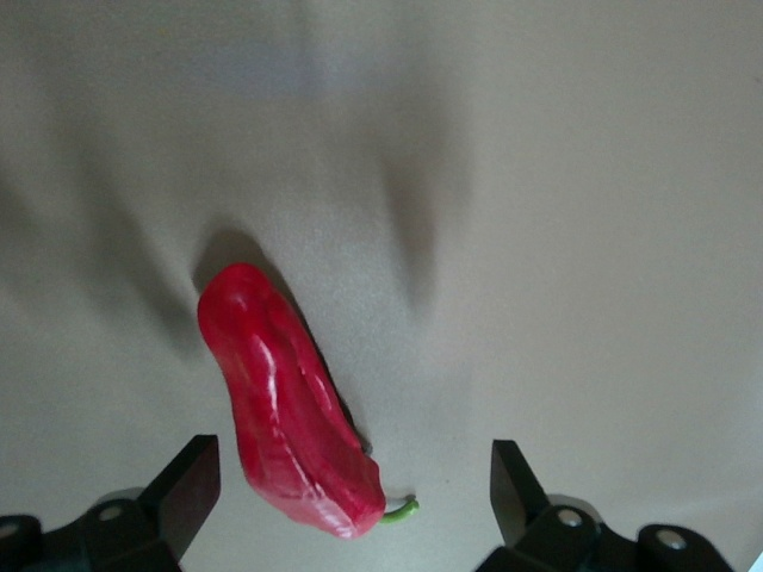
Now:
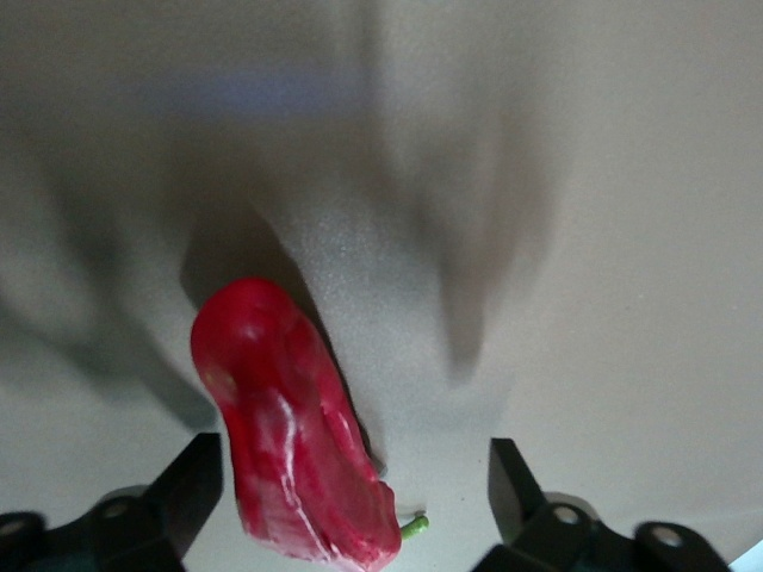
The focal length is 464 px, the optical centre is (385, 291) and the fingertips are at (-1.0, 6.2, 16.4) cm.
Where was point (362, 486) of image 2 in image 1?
[343, 445]
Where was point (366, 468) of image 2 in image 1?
[347, 433]
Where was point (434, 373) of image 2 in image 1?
[398, 350]
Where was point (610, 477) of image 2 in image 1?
[585, 458]
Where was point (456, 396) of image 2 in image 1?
[421, 372]
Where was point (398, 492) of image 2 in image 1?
[385, 471]
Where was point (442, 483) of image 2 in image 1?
[426, 463]
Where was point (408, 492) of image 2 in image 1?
[395, 473]
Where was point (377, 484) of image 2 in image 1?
[359, 450]
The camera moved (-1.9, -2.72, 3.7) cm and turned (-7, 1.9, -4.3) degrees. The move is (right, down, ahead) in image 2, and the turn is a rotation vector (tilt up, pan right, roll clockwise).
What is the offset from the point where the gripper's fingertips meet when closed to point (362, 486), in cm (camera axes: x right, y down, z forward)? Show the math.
In image 1: (343, 445)
Lens distortion: small
Without the rotation = (343, 445) rotated by (7, -1.9, 4.3) degrees = (320, 381)
Parallax in y = 381 - 486 = -105 px
Pixels from centre = 381 - 291 = 90 px
Depth = (focal length × move down - pixels from centre × move ahead) / parallax = (464 × (-2.72) - 90 × 3.7) / (-105) = (-1262.08 - 333) / (-105) = -1595.08 / (-105) = 15.2 cm
Right of the camera = (x - centre x) × depth / focal length = (362 - 385) × 15.2 / 464 = -0.8 cm
Down from the camera = (y - centre y) × depth / focal length = (486 - 291) × 15.2 / 464 = 6.4 cm
From the fingertips = (right, down, depth) - fingertips = (-0.8, 6.4, 15.2) - (-1.0, 6.2, 16.4) = (0.2, 0.2, -1.2) cm
Between the fingers? yes
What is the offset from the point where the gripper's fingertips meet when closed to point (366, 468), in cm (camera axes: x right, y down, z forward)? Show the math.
In image 1: (347, 433)
Lens distortion: small
Without the rotation = (347, 433) rotated by (7, -1.9, 4.3) degrees = (325, 370)
Parallax in y = 370 - 468 = -98 px
Pixels from centre = 370 - 291 = 79 px
Depth = (focal length × move down - pixels from centre × move ahead) / parallax = (464 × (-2.72) - 79 × 3.7) / (-98) = (-1262.08 - 292.3) / (-98) = -1554.38 / (-98) = 15.9 cm
Right of the camera = (x - centre x) × depth / focal length = (366 - 385) × 15.9 / 464 = -0.7 cm
Down from the camera = (y - centre y) × depth / focal length = (468 - 291) × 15.9 / 464 = 6.1 cm
From the fingertips = (right, down, depth) - fingertips = (-0.7, 6.1, 15.9) - (-1.0, 6.2, 16.4) = (0.3, -0.1, -0.5) cm
Between the fingers? yes
